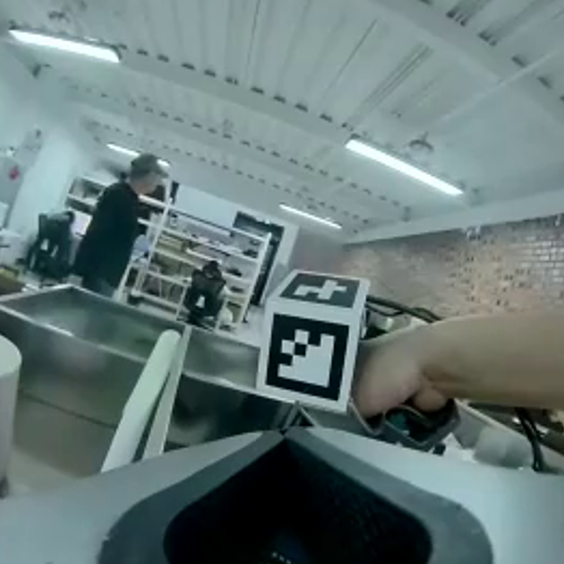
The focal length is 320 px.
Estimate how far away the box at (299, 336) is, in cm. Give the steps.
Real size ≈ 6.1 cm
Opposite edges: (266, 332), (355, 345)
Size in the image = sqrt((355 - 266)^2 + (345 - 332)^2) = 90 px
Distance = focal length * real size / size in the image = 320 * 6.1 / 90 = 21.7 cm
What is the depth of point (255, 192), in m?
4.173
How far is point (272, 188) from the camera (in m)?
4.181
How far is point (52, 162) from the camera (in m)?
4.113
